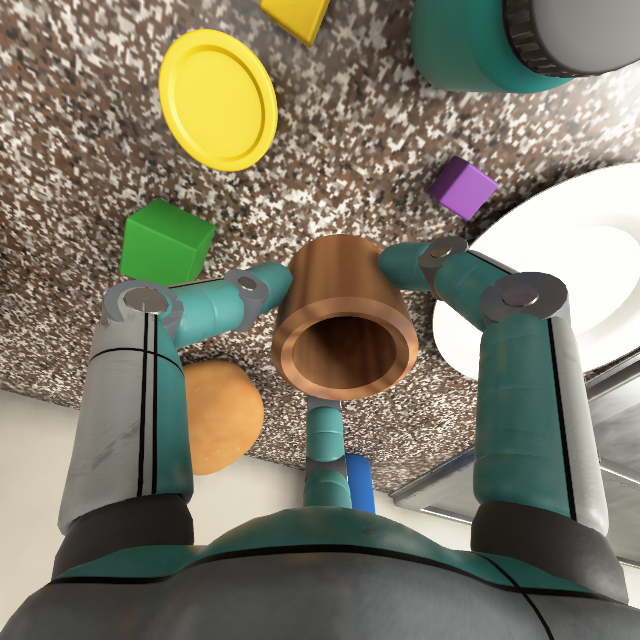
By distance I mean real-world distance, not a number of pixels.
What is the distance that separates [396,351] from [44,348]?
439mm

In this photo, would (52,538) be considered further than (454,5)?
Yes

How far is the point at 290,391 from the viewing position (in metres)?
0.40

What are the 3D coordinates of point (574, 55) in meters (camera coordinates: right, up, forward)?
(0.077, 0.080, 0.089)

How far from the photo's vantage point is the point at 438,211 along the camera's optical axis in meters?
0.25

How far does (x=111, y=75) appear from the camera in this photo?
0.640ft

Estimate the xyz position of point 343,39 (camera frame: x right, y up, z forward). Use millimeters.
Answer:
(15, 174, 182)

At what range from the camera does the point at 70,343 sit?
35.0 cm

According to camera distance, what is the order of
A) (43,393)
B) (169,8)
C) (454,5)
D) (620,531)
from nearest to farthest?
(454,5) < (169,8) < (43,393) < (620,531)

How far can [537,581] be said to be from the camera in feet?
0.12

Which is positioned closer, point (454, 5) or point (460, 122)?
point (454, 5)

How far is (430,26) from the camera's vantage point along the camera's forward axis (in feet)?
0.47

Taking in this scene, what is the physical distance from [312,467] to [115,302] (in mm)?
99

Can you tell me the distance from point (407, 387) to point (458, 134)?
284mm

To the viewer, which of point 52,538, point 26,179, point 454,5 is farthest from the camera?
point 52,538

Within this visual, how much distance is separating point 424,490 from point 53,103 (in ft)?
2.24

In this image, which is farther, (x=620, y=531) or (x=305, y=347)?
(x=620, y=531)

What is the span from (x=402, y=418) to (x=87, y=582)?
438 mm

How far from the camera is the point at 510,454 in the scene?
50mm

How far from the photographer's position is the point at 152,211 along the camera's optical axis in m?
0.23

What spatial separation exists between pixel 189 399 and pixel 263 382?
9.3 cm

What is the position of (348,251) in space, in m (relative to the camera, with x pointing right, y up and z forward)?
(0.012, 0.028, 0.121)

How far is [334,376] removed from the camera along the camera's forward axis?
13.1 cm
